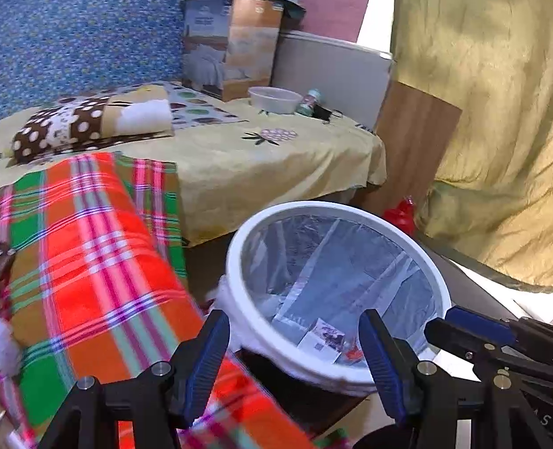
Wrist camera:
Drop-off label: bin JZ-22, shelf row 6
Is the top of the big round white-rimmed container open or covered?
Open at the top
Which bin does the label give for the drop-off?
The label gives bin JZ-22.
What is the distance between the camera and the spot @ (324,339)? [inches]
~12 in
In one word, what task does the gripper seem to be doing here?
Tidying
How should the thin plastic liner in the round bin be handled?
Gently, so it doesn't tear
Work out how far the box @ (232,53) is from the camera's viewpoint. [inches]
~39 in
